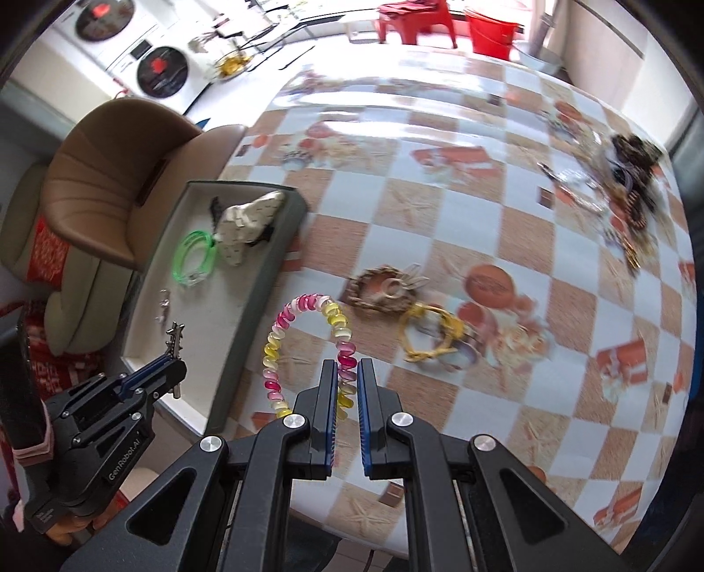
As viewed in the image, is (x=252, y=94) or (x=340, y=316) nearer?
(x=340, y=316)

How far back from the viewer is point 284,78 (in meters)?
1.311

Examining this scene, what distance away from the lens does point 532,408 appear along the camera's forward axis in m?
0.197

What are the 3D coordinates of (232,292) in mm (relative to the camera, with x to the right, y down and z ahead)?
(-133, -9, 302)

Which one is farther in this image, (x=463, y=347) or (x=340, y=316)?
(x=463, y=347)

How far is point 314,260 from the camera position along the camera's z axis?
28.8cm

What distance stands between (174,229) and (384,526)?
474 millimetres

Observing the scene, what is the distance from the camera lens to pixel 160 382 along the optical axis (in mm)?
162

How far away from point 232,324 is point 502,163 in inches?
14.74

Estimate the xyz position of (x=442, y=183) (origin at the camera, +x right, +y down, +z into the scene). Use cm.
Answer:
(10.9, -13.1, 26.9)

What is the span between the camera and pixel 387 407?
87 millimetres

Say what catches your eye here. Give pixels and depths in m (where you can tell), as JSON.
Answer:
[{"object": "woven brown ring", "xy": [379, 291]}, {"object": "yellow ring", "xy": [429, 335]}, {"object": "tray", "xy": [207, 317], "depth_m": 0.305}, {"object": "brown chair", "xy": [110, 176]}]

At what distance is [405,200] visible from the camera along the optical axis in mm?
276

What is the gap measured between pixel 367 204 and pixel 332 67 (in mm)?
342

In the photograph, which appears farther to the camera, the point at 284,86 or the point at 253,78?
the point at 253,78

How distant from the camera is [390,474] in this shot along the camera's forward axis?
6.6 cm

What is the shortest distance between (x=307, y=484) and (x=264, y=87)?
2.033 meters

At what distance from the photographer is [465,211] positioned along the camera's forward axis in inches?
10.05
